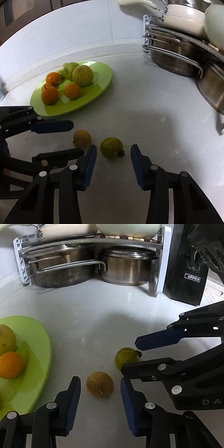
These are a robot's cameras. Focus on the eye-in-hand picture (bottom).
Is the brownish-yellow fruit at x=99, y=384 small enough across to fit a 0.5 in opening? No.
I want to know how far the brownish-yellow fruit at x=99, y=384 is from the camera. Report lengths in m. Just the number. 0.123
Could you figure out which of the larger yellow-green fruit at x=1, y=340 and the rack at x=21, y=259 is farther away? rack
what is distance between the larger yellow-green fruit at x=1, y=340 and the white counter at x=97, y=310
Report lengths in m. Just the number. 0.171
